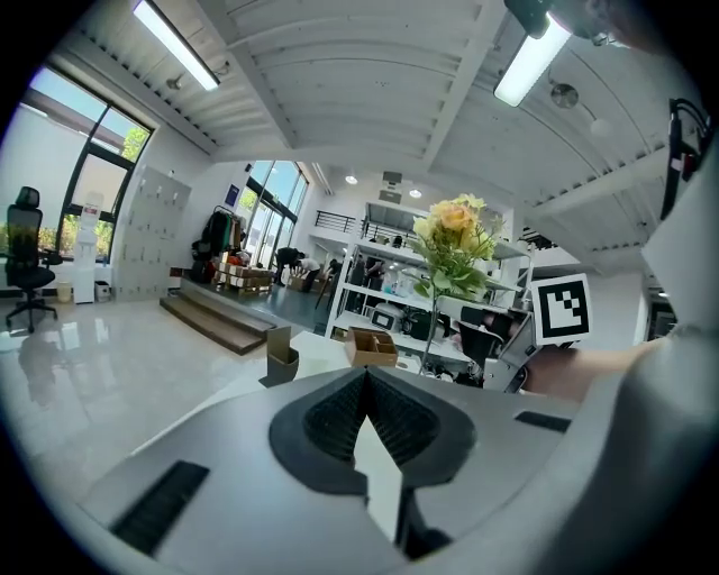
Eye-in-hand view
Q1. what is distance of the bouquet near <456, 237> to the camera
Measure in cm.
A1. 21.7 cm

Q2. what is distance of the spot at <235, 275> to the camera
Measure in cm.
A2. 250.4 cm

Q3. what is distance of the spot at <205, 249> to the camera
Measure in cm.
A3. 243.5 cm

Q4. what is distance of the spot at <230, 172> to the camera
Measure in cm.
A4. 269.9 cm

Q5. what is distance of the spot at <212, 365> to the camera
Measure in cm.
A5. 120.3 cm

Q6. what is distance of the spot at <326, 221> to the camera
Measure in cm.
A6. 712.3 cm

